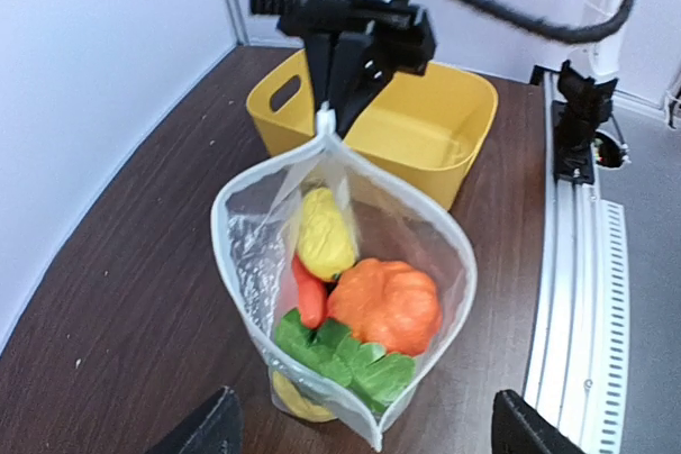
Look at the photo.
How much approach distance remains between the fingertips and the food at <383, 300> (centimetres)?

Roughly 12.9 cm

The food at <383, 300> on the left side of the tool? True or false?

False

